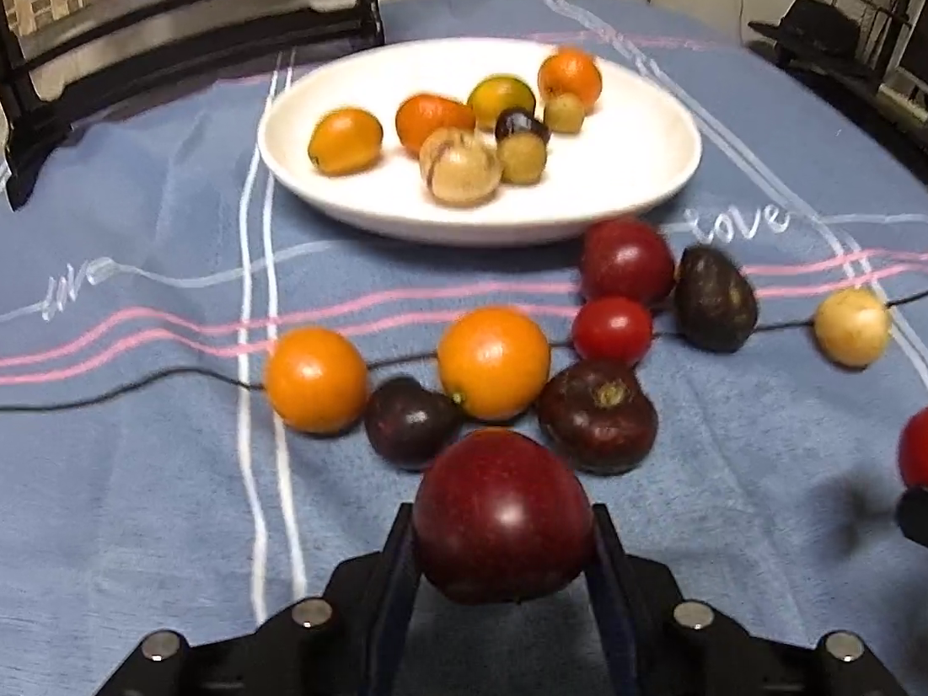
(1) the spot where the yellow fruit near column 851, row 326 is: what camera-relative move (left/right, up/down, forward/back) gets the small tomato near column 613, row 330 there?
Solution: 117 millimeters to the right, 6 millimeters up, 8 millimeters forward.
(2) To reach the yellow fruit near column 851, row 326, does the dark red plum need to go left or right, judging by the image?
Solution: Right.
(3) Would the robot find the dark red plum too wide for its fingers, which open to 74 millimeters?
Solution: No.
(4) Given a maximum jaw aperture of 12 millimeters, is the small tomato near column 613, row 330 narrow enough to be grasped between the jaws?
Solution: No.
